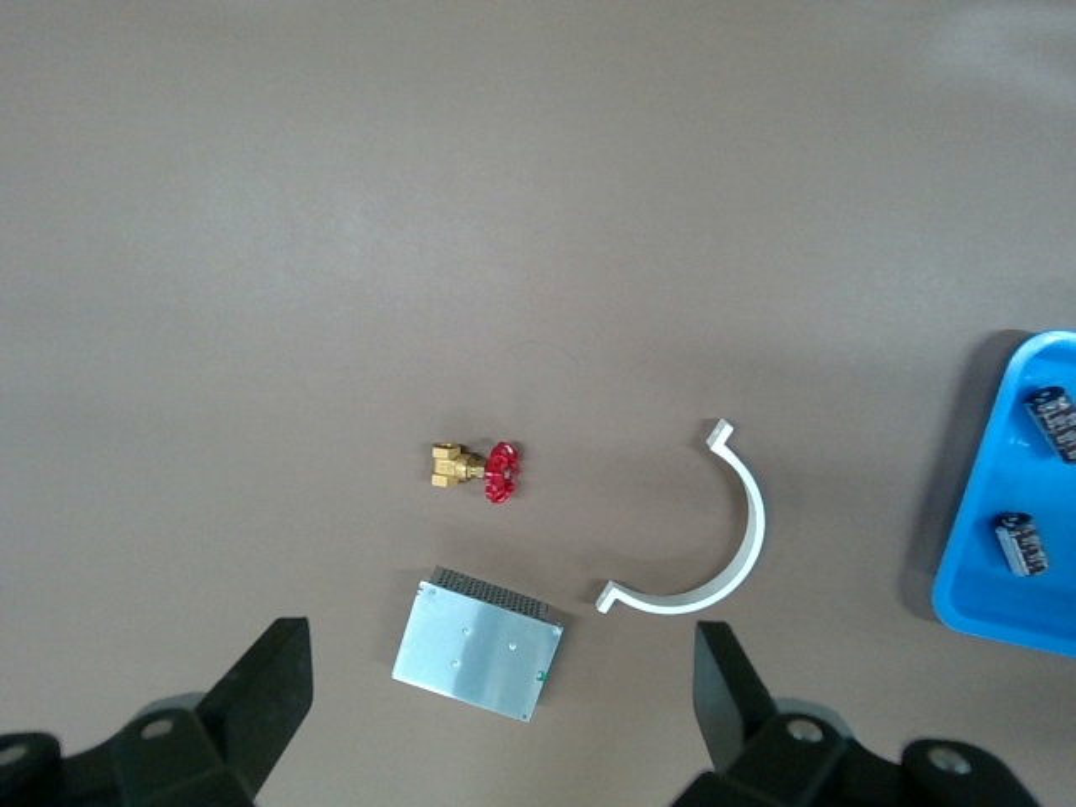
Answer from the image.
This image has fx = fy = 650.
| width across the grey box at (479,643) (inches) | 5.0 |
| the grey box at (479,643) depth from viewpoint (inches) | 22.3 |
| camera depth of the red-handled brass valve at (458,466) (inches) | 21.8 |
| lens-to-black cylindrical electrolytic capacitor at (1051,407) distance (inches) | 20.6 |
